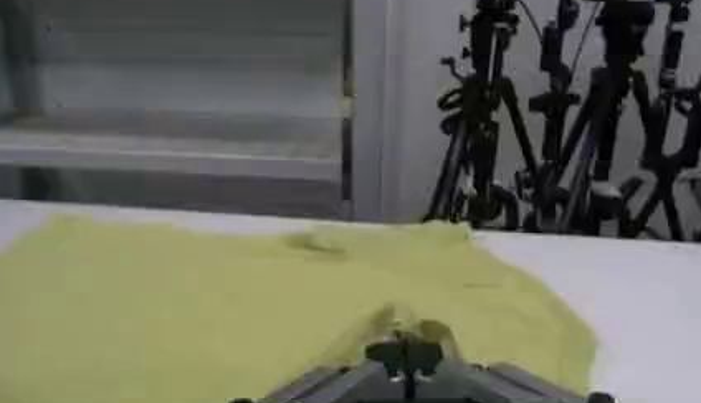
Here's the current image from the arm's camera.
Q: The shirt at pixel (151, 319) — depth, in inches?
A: About 16 inches from the camera.
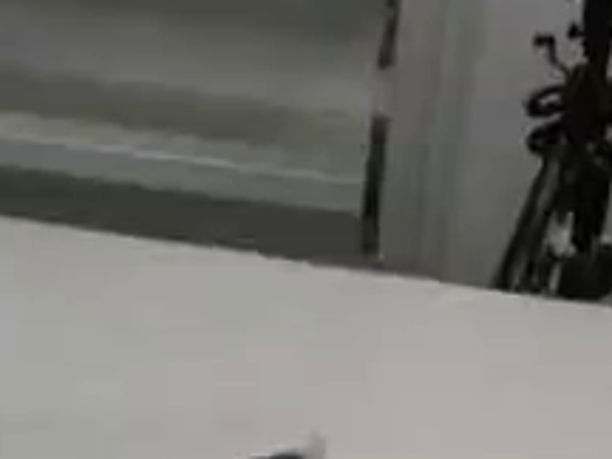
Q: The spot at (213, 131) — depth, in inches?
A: About 52 inches from the camera.
